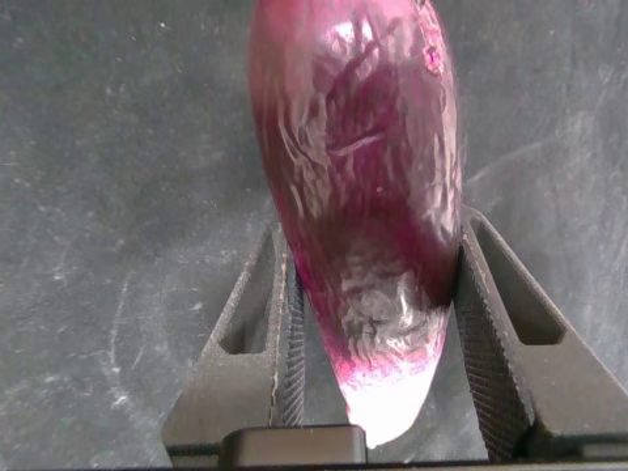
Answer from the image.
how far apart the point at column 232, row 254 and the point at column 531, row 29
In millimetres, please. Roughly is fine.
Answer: 164
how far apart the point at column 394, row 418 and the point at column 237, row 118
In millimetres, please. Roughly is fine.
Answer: 105
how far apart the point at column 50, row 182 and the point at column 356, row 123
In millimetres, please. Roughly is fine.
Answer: 85
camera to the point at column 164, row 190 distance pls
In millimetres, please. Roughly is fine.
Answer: 127
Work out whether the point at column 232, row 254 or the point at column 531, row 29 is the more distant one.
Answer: point at column 531, row 29
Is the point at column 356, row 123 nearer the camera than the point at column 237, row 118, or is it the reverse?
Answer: point at column 356, row 123
